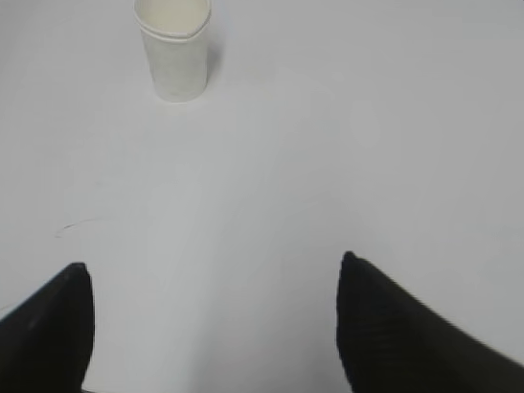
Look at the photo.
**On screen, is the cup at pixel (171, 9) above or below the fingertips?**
above

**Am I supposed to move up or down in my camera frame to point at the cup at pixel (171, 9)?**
up

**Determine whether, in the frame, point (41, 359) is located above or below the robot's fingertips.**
below

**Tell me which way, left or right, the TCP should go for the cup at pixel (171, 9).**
left

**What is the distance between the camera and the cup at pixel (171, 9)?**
17.2 inches

